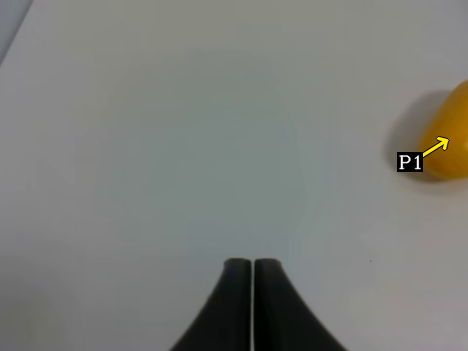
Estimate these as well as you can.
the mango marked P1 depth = 33.4 centimeters
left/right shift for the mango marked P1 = 19.3 centimeters to the right
